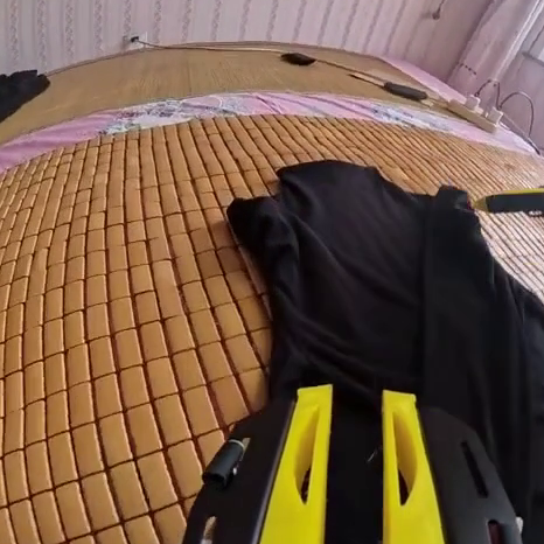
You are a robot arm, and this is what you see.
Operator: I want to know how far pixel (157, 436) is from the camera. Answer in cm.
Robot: Depth: 23.0 centimetres.
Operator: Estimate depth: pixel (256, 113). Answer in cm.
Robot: Roughly 71.5 centimetres.
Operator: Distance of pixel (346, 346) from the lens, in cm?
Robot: Depth: 29.0 centimetres.
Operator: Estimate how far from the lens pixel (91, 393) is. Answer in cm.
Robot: 25.4 centimetres from the camera.
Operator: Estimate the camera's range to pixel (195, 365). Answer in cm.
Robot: It's about 27.8 centimetres away.
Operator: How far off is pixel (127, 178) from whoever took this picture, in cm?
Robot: I'd say 49.8 centimetres.
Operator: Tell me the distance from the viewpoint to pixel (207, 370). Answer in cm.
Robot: Maybe 27.5 centimetres.
